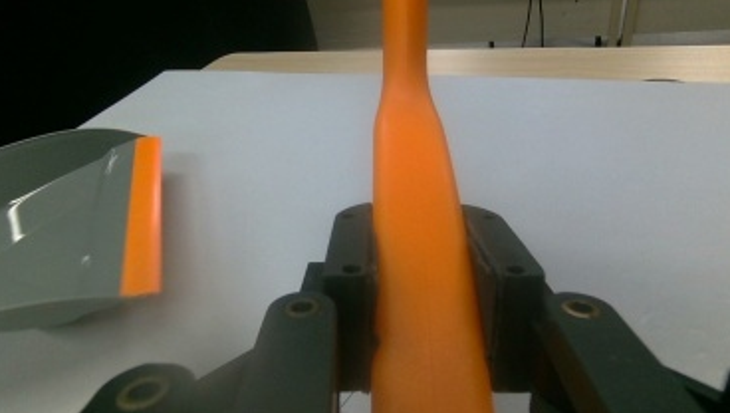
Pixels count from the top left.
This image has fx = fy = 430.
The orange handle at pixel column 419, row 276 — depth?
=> About 87 mm from the camera.
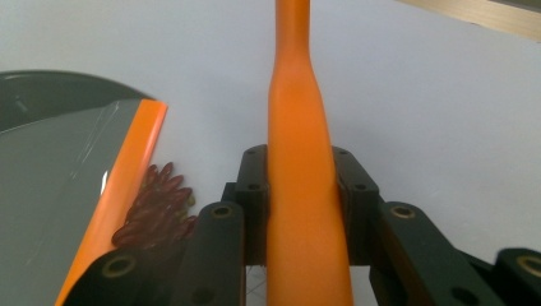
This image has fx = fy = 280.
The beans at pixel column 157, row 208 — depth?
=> About 152 mm from the camera.
